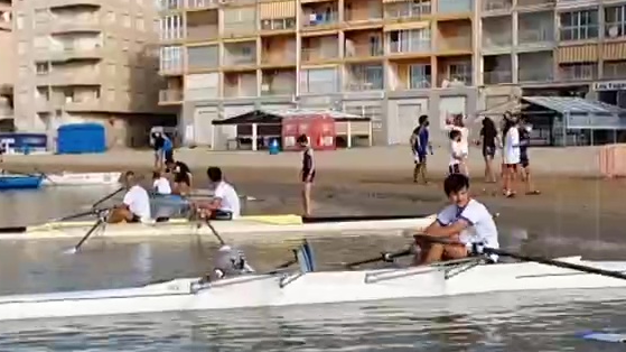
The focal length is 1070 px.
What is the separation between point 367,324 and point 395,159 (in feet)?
115

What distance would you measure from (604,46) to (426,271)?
52.5 meters

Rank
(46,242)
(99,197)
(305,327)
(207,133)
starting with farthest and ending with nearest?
(207,133) > (99,197) > (46,242) > (305,327)

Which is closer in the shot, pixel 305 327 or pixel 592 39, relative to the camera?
pixel 305 327

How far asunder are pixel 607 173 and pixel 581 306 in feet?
70.6

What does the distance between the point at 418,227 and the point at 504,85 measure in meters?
48.0

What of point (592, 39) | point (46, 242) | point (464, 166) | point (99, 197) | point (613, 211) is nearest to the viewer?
point (46, 242)

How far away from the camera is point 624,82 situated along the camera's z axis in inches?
2397

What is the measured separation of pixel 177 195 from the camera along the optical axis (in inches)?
794

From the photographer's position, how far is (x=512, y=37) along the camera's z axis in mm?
66260

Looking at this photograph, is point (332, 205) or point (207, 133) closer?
point (332, 205)

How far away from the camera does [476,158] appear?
44.5 m

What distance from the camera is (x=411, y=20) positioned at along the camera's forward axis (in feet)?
230

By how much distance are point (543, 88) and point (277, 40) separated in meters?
21.0

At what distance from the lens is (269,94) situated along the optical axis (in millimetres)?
76405

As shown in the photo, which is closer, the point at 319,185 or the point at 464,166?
the point at 464,166

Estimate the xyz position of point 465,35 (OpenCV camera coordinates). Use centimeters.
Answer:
(968, -896, 6901)

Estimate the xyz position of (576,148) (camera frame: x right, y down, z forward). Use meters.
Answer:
(11.28, -1.17, 46.64)

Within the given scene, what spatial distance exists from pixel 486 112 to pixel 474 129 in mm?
1645

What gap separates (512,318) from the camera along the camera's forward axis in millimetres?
11666

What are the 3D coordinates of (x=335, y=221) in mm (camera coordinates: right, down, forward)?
(409, 845, 19855)

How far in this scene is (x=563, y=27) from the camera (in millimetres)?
63813

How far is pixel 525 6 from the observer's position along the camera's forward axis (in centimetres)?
6578
